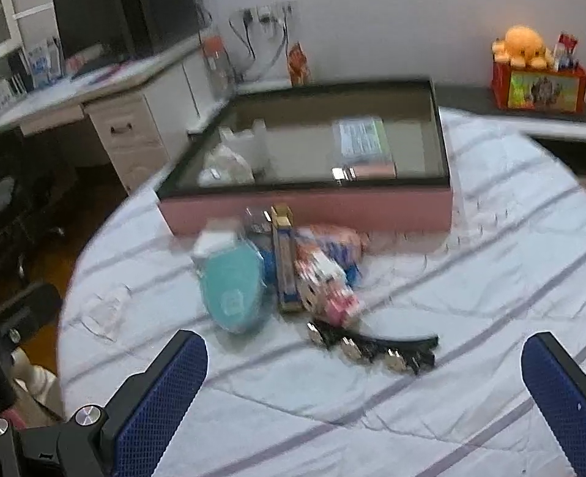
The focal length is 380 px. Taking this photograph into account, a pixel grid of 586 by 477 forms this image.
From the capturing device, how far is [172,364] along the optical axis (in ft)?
0.306

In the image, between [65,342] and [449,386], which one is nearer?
[449,386]

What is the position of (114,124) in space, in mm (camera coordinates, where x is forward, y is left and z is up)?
(1187, 644, 386)

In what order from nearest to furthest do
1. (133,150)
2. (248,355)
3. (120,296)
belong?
1. (248,355)
2. (120,296)
3. (133,150)

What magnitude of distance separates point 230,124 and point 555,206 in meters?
0.419

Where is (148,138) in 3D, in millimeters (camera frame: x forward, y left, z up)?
(1196, 503, 332)

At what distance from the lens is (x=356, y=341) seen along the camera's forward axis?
0.800 ft

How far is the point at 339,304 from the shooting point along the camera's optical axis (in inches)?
9.90

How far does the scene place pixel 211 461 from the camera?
8.17 inches

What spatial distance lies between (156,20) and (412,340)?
1.354 metres

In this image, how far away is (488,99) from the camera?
112.5 centimetres

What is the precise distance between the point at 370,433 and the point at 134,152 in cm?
129.6

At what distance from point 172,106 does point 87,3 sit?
2.549 feet

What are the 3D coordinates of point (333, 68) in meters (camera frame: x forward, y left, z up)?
(1.372, -0.139, 0.667)

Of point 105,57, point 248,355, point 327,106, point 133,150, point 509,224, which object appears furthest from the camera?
point 105,57

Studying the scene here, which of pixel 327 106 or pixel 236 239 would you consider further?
pixel 327 106

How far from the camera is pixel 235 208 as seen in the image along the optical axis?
0.345 metres

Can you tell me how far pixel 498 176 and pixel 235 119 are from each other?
36.0cm

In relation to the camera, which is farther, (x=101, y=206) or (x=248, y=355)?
(x=101, y=206)

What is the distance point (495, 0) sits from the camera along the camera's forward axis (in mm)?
985

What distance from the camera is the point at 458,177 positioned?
14.03 inches

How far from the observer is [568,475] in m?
0.140

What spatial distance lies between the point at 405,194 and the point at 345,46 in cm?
122.3
